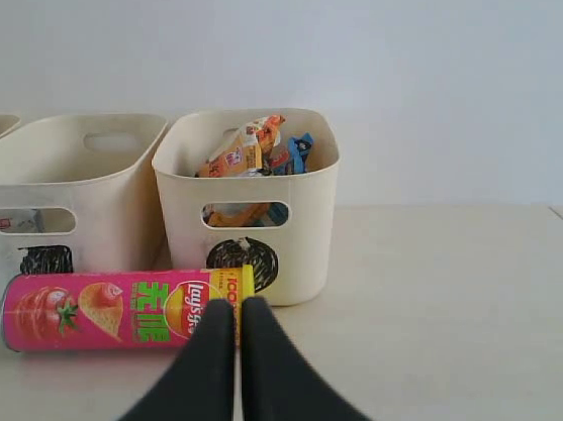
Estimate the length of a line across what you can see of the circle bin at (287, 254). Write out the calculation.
True size ~ 15.9 cm
Edges: (162, 206), (334, 206)
Apparent size = 334 - 162 = 172 px
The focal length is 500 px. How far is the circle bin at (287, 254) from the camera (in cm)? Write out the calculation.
Depth = focal length * true size / apparent size = 500 * 15.9 / 172 = 46.2 cm
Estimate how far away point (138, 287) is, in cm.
41.6
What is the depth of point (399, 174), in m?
0.660
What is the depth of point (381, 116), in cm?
62.8
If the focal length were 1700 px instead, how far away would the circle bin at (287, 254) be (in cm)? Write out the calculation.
Depth = focal length * true size / apparent size = 1700 * 15.9 / 172 = 157.2 cm
